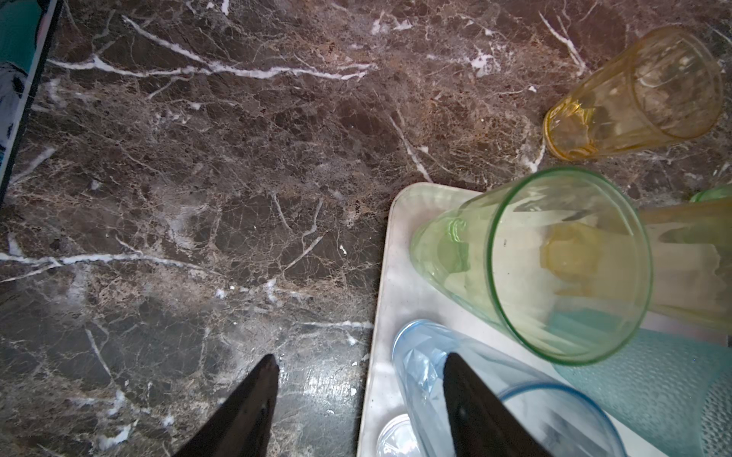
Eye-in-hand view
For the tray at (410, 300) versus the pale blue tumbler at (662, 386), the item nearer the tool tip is the tray.
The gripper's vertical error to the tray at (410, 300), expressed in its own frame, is 87 mm down.
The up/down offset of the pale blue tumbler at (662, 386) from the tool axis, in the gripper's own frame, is 78 mm down.
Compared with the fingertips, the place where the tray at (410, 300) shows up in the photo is higher.
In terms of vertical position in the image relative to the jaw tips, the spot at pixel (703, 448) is further down.
